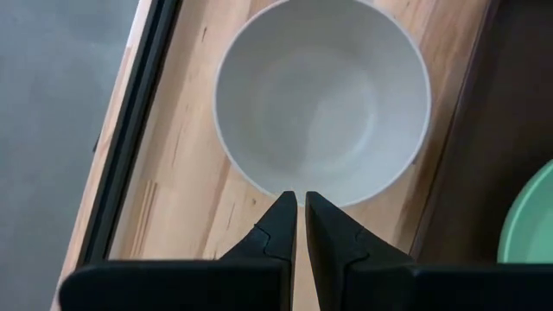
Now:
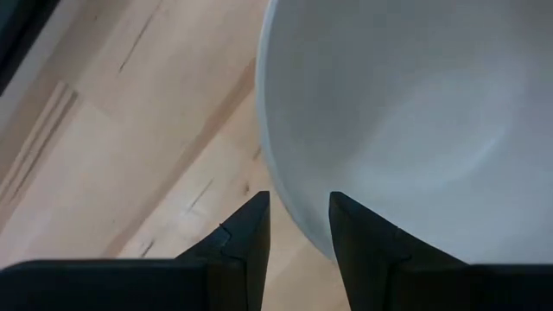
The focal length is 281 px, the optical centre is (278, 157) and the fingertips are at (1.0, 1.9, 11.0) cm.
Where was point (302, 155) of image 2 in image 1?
[268, 168]
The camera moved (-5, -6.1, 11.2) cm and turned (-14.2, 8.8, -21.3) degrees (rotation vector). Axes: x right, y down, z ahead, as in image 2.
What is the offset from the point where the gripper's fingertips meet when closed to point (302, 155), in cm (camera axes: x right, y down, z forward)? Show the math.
Match in image 1: (268, 168)
Lens distortion: small
Without the rotation = (268, 168) rotated by (14.2, -8.8, 21.3) degrees = (234, 86)
Disparity in y = 86 - 155 = -69 px
Pixels from centre = 86 - 157 = -71 px
Depth = (focal length * move down - pixels from centre * move ahead) / disparity = (281 * (-6.1) - (-71) * 11.2) / (-69) = (-1714.1 - (-795.2)) / (-69) = -918.9 / (-69) = 13.3 cm
Right of the camera = (x - centre x) * depth / focal length = (302 - 278) * 13.3 / 281 = 1.1 cm
Down from the camera = (y - centre y) * depth / focal length = (155 - 157) * 13.3 / 281 = -0.1 cm
From the fingertips = (right, down, depth) - fingertips = (1.1, -0.1, 13.3) - (1.0, 1.9, 11.0) = (0.1, -2.0, 2.3) cm
Between the fingers? no
